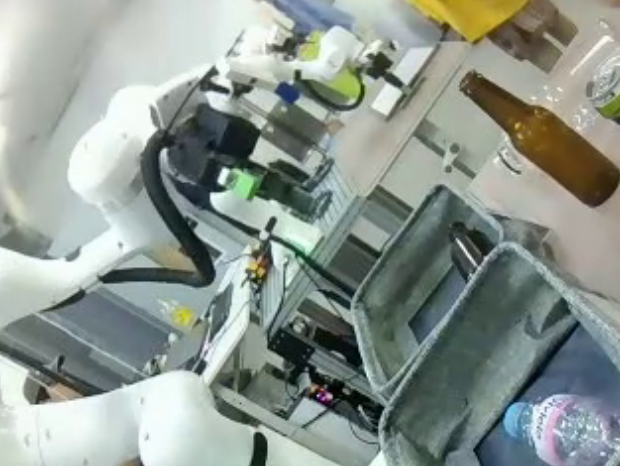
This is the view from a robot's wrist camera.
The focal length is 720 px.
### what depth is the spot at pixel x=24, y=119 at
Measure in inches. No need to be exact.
About 167 inches.

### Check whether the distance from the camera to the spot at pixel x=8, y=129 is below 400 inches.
Yes.

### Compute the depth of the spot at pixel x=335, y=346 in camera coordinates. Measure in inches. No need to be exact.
About 105 inches.

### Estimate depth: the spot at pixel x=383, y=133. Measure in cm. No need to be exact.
243 centimeters from the camera.

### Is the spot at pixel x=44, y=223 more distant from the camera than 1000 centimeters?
No.

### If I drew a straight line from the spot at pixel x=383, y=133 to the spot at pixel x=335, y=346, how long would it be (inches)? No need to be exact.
Roughly 32 inches in a straight line.

